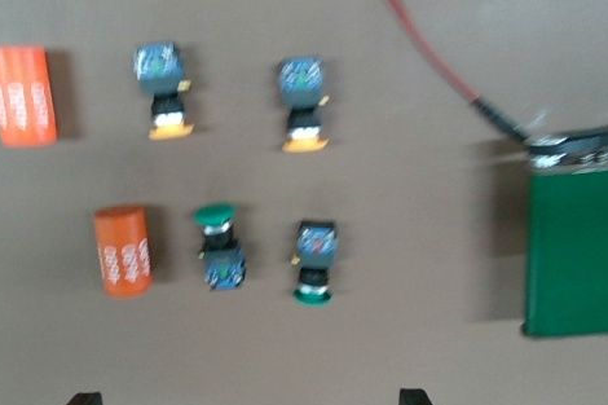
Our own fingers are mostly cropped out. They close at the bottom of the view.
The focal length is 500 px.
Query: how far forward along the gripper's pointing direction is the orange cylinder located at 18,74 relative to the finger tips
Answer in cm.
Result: 26.4 cm.
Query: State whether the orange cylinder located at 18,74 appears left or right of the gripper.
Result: Left.
